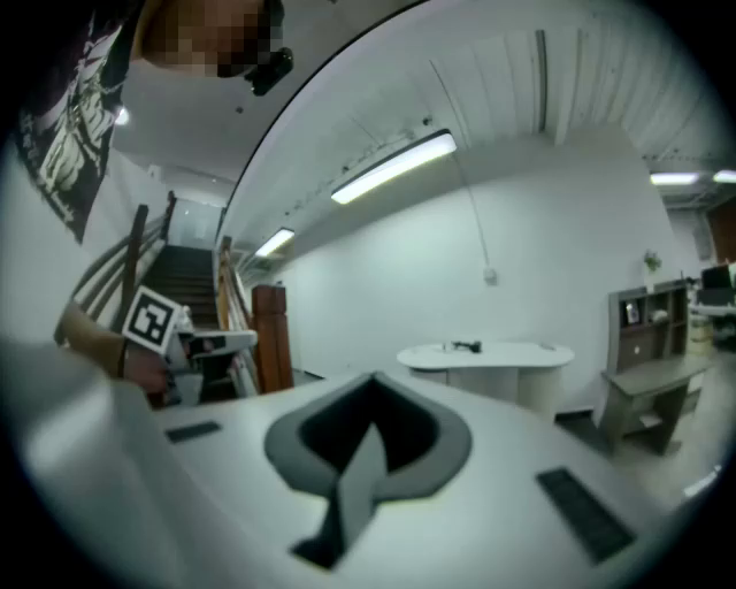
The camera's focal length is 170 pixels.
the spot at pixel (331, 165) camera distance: 1.52 m
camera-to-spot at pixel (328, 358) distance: 2.45 m
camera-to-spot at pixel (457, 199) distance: 1.43 m
